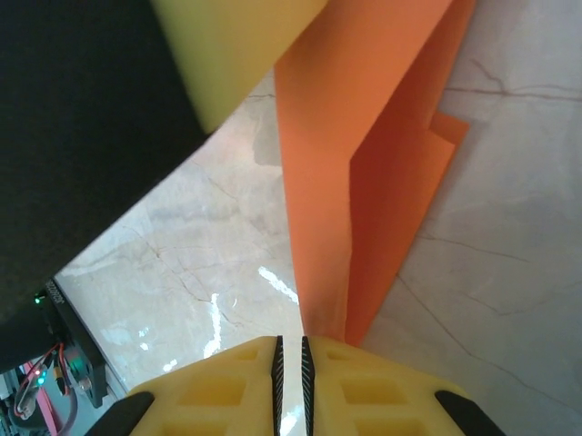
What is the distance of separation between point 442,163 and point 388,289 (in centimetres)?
3.2

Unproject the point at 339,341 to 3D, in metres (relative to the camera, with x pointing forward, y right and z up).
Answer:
(0.085, 0.013, -0.029)

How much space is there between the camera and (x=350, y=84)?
0.071 metres

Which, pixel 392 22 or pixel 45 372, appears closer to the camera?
pixel 392 22

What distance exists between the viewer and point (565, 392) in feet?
0.207

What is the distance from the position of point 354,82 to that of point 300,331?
0.241 ft

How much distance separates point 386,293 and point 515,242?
0.099ft

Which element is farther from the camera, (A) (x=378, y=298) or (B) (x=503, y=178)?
(A) (x=378, y=298)

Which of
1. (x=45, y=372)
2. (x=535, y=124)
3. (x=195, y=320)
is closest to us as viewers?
(x=535, y=124)

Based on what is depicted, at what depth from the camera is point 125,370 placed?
25.5cm

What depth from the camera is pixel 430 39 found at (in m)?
0.061

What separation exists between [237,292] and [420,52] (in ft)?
0.311

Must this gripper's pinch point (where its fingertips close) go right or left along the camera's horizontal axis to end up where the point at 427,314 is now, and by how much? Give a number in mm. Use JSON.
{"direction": "right", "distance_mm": 29}

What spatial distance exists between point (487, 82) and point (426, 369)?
0.062 metres

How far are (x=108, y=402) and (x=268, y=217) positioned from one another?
1.027 feet

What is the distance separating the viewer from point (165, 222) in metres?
0.152

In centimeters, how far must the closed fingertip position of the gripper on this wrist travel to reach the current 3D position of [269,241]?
3.3

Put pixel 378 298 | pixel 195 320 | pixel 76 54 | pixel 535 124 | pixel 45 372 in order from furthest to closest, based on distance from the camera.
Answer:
pixel 45 372 → pixel 195 320 → pixel 378 298 → pixel 535 124 → pixel 76 54

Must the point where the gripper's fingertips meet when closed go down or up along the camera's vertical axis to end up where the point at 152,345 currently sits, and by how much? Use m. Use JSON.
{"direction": "down", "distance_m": 0.037}

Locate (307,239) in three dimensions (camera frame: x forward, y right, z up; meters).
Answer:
(0.091, 0.005, -0.005)

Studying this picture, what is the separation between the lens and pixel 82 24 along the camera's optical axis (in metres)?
0.033

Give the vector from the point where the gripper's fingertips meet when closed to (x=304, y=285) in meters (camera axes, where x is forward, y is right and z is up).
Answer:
(0.004, 0.003, 0.017)

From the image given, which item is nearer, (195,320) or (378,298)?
(378,298)

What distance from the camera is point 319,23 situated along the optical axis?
7.1 cm

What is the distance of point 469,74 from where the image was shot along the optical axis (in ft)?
0.198

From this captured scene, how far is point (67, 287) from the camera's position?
0.315 meters

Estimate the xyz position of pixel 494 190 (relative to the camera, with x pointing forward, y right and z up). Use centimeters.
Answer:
(6.3, 3.7, 0.5)
